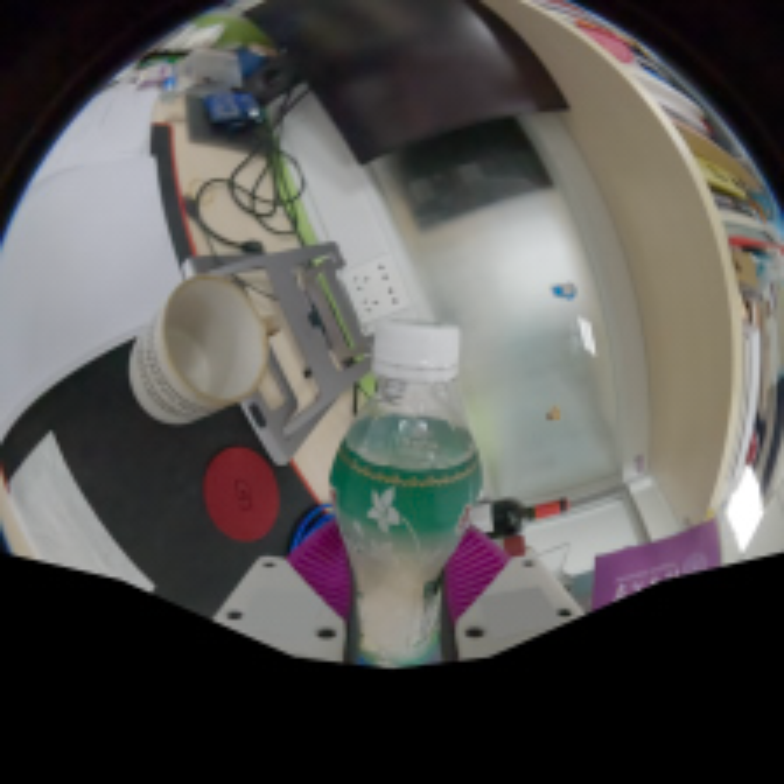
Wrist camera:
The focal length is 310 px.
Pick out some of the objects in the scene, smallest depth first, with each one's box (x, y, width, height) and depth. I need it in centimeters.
- paper cup: [130, 276, 140, 148]; 22.1 cm
- red round coaster: [203, 448, 77, 94]; 23.7 cm
- gray laptop stand: [182, 242, 189, 224]; 39.8 cm
- white power strip: [340, 256, 70, 76]; 42.8 cm

